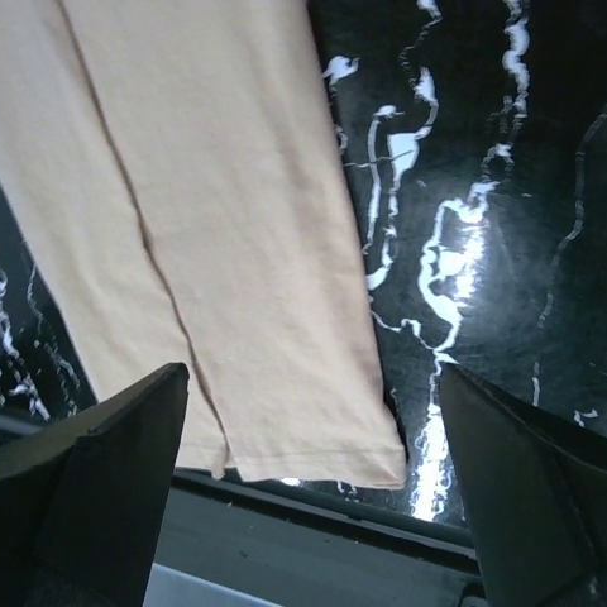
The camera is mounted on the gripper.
Distance from the jaw tips to the tan cloth at pixel <165, 123> along the approach axis? -> 6.4 inches.
How far does the tan cloth at pixel <165, 123> sit to either side of the jaws? -> 3.1 inches to the left.
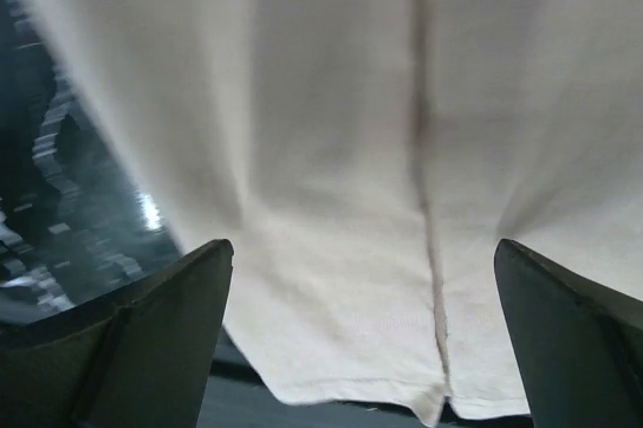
Distance from the jaw tips to the tan cloth at pixel <251, 65> along the approach axis? -> 1.0 inches.
How far does the tan cloth at pixel <251, 65> sit to either side of the jaws? -> 1.2 inches to the left.
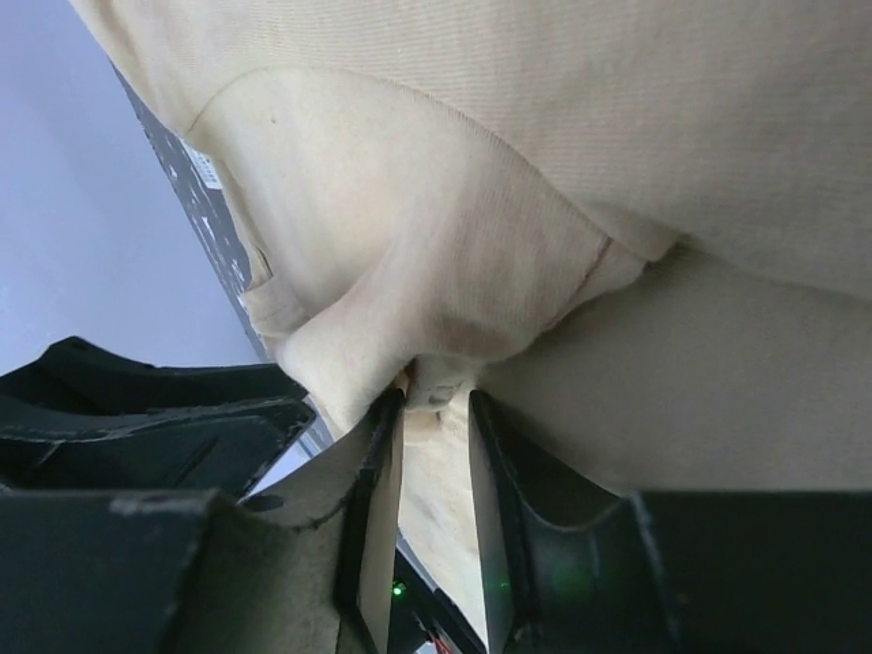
Distance from the jaw tips to the white label at pixel <207, 169> along the approach axis? -> 5.3 inches.
How far does the white label at pixel <207, 169> sit to either side of the jaws? -> 4.2 inches to the left.
